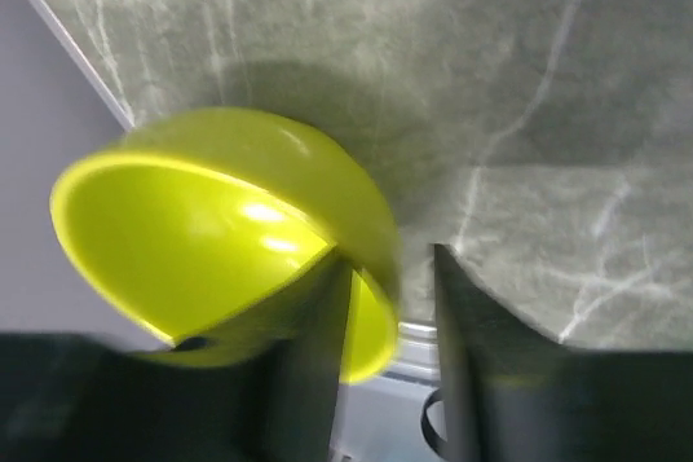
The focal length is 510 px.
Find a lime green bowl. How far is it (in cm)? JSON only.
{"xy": [202, 211], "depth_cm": 19.4}
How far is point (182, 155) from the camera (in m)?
0.122
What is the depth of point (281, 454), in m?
0.069
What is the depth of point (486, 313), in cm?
9.1
